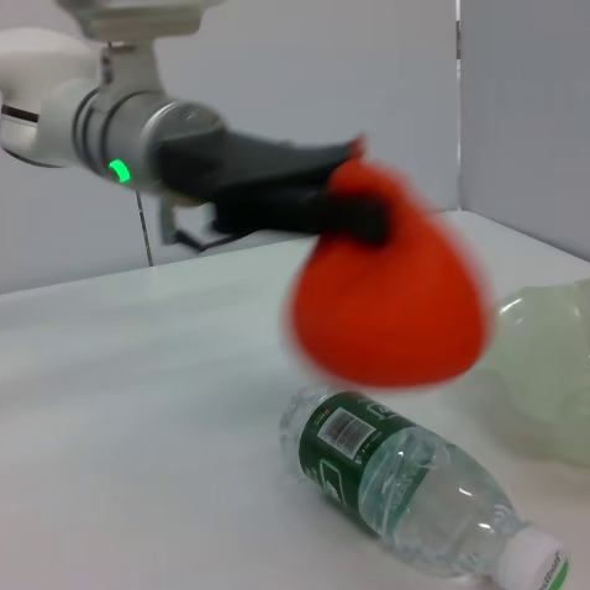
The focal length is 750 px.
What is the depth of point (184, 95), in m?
0.820
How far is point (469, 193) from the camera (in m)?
0.944
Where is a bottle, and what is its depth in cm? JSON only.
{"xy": [435, 506], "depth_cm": 36.3}
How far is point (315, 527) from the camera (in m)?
0.425
